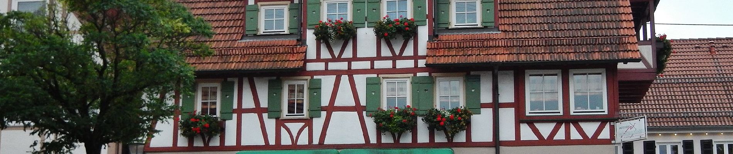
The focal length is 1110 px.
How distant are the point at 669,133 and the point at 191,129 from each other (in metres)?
16.0

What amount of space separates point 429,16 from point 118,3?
8344 mm

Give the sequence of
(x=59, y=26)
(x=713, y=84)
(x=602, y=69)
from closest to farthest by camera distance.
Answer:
(x=59, y=26), (x=602, y=69), (x=713, y=84)

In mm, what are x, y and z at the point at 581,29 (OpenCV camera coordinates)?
(4571, -1019, 23500)

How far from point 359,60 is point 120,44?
7.18 meters

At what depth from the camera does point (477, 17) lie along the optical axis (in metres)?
24.0

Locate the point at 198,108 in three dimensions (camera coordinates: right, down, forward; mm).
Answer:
(-3698, 699, 24328)

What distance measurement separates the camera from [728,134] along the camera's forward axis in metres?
33.0

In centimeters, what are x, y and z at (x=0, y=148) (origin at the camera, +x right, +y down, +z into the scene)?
(-842, 165, 2545)

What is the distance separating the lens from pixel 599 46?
2277 cm

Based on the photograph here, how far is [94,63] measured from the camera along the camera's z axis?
18.1 meters

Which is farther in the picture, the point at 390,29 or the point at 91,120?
the point at 390,29

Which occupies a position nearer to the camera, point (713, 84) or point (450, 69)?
point (450, 69)

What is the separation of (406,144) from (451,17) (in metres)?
2.98

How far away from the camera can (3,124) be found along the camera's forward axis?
58.3 ft

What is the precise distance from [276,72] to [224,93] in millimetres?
1251

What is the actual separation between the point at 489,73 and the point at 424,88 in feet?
4.67

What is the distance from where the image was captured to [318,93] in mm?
23875

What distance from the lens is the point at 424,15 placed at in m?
23.9

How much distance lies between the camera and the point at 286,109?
2403cm

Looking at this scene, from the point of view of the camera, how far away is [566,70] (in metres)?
23.1

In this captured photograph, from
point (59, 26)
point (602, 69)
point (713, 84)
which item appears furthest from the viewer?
point (713, 84)
